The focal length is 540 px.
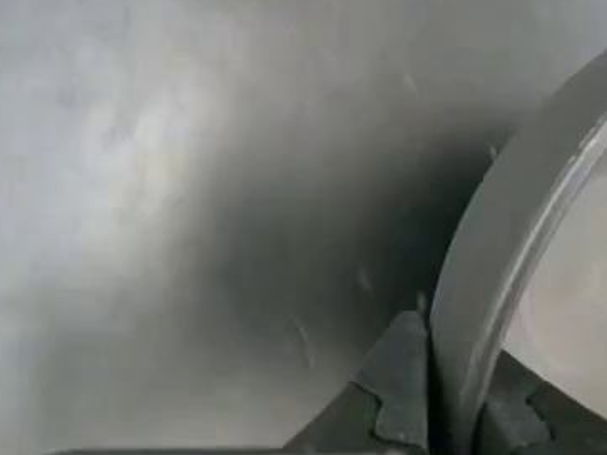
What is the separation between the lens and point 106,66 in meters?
0.142

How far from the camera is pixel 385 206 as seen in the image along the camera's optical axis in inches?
6.04

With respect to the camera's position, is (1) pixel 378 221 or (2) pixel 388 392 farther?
(1) pixel 378 221

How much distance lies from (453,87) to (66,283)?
0.382 ft

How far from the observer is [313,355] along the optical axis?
15.3cm

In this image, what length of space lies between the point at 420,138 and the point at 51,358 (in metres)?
0.113

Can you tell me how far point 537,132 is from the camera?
0.087 m

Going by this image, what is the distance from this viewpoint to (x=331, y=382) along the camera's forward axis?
154 mm

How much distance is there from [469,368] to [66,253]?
10.9cm

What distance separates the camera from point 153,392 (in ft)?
0.485

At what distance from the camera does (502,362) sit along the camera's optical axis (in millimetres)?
77

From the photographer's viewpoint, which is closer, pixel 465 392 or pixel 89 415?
pixel 465 392

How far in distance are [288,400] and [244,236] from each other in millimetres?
48

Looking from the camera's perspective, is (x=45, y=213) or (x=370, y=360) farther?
(x=45, y=213)

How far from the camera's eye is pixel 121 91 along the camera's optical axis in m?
0.143

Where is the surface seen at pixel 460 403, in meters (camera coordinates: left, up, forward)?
(-0.022, -0.025, 0.072)

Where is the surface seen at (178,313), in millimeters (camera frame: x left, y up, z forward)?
(32, -23, 147)

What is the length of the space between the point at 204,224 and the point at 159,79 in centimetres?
3.8

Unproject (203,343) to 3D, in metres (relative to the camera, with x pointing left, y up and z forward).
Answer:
(0.026, -0.031, 0.149)

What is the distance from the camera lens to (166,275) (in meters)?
0.146

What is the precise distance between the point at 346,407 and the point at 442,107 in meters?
0.110
